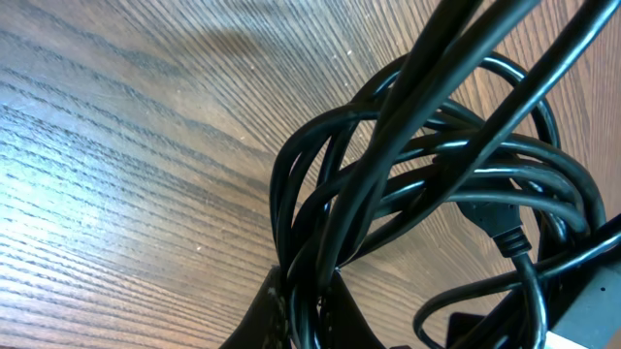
Which is at less depth: the point at (x=240, y=227) or the point at (x=578, y=135)? Answer in JSON.
Answer: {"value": "point at (x=240, y=227)"}
Is the gap between the camera and the point at (x=291, y=21) smaller than 0.3 meters? Answer in JSON.
Answer: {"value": true}
depth of the point at (x=232, y=289)
(Unit: meters) Answer in JSON.
Answer: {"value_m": 0.247}
How much distance separates the camera from the point at (x=146, y=254), in meters? Answer in JSON.
Answer: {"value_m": 0.200}
Estimate how far the point at (x=139, y=196) lies from the point at (x=578, y=135) in the physical scene. (Unit: meters) Answer in JSON.
Answer: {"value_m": 0.467}
depth of the point at (x=440, y=326) relative to the point at (x=139, y=196), how much more
(Unit: meters) Answer in JSON.
Answer: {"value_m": 0.279}
What's the length of the vector from the point at (x=146, y=254) to the point at (x=440, y=326), in meters? Answer in JSON.
Answer: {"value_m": 0.428}
